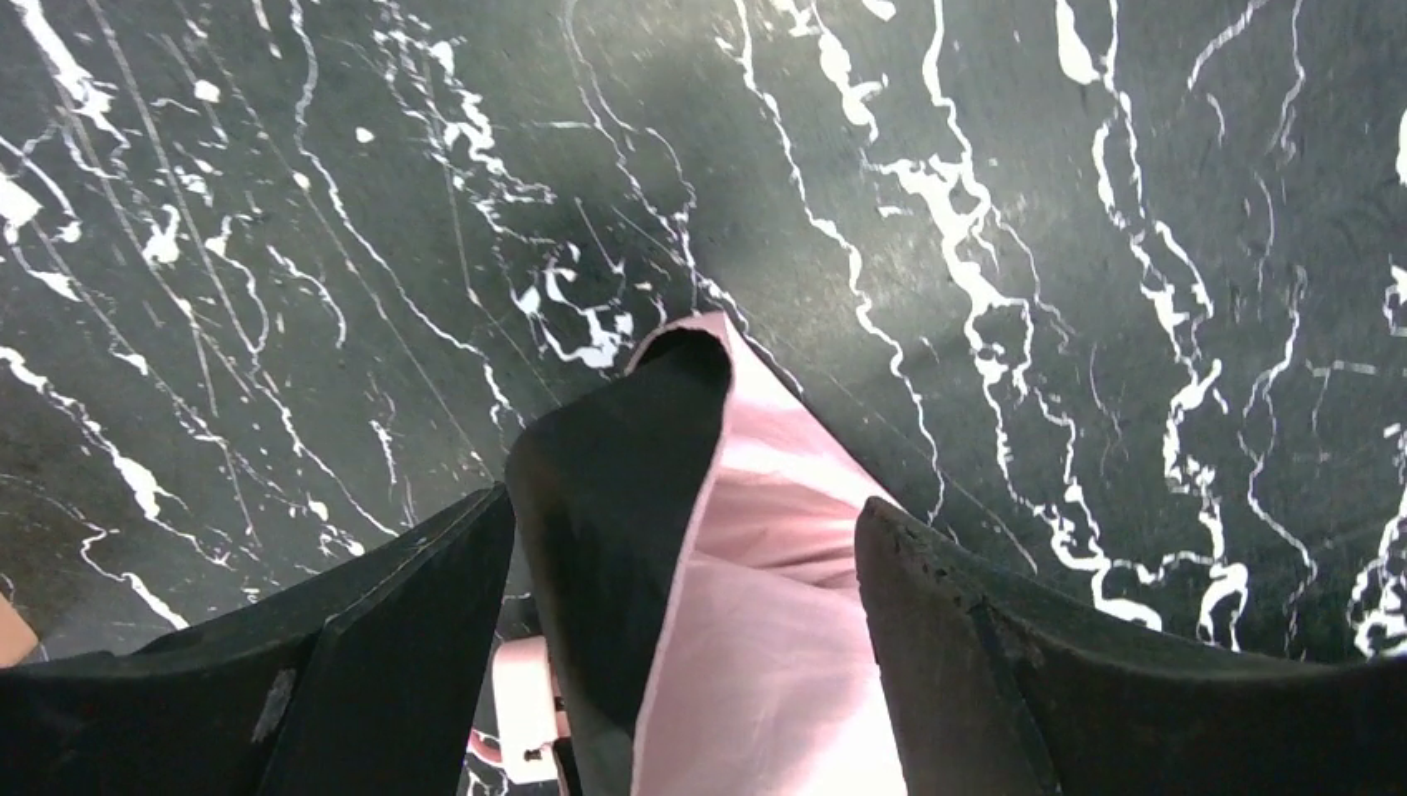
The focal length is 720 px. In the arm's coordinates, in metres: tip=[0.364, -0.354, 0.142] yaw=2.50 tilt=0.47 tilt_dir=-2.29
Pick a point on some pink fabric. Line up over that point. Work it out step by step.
Pink fabric: at (764, 713)
Where the gripper would land: (671, 325)
Offset right in the image ≈ 0.037 m
Offset up in the image ≈ -0.162 m
Image right, in the arm's axes = (cos(yaw), sin(yaw)) = (cos(2.50), sin(2.50)) = (-0.801, 0.598)
Image up, in the arm's axes = (-sin(yaw), cos(yaw)) = (-0.598, -0.801)
Move = offset right × image right + offset up × image up = 0.037 × (-0.801, 0.598) + (-0.162) × (-0.598, -0.801) = (0.067, 0.152) m
Goal = tip + move = (0.364, -0.354) + (0.067, 0.152) = (0.431, -0.202) m
Length of the move = √(0.067² + 0.152²) = 0.166 m
Lined up before moving (within 0.02 m)? 0.166 ≥ 0.02, so no
